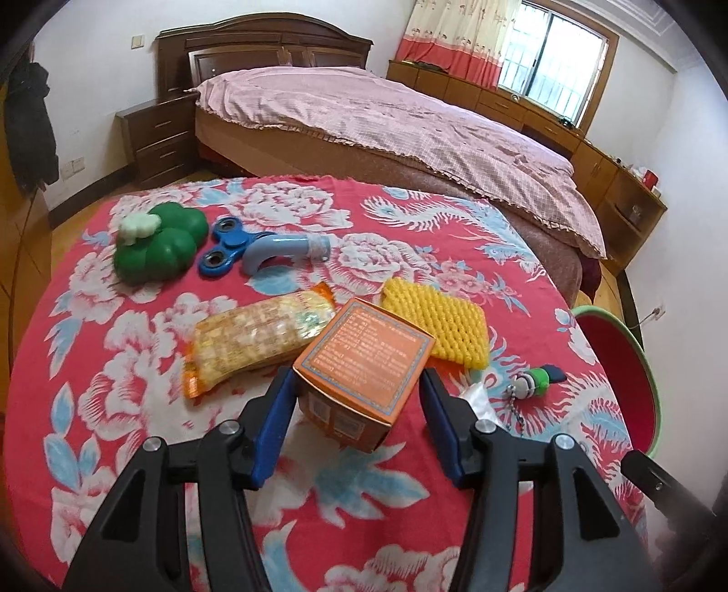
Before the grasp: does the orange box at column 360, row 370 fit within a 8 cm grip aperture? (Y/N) Y
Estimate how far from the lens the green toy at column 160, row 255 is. The green toy at column 160, row 255 sits about 17.1 cm away.
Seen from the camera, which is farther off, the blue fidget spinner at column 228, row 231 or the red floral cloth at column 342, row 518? The blue fidget spinner is further away.
